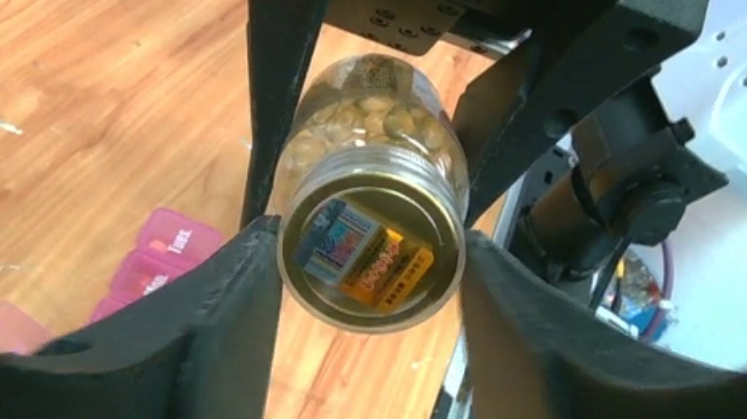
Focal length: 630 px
Do you know how far the fingertips are from the jar at pixel x=371, y=183?
A: 26 mm
B: 53 mm
A

